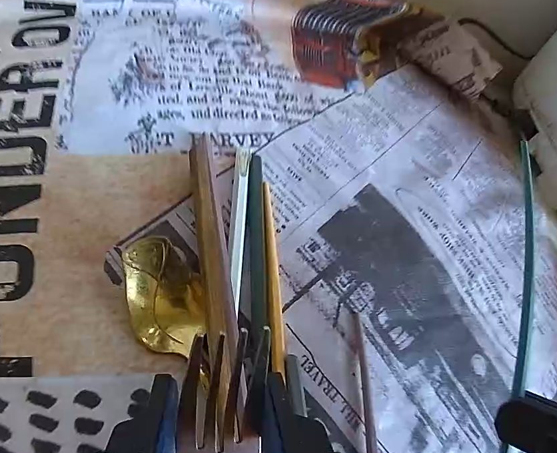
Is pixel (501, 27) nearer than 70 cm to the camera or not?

yes

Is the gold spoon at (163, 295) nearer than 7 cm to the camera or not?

no

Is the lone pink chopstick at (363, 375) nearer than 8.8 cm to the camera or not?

no

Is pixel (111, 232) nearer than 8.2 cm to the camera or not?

no

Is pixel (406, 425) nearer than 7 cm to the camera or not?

no

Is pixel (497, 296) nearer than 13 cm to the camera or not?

no

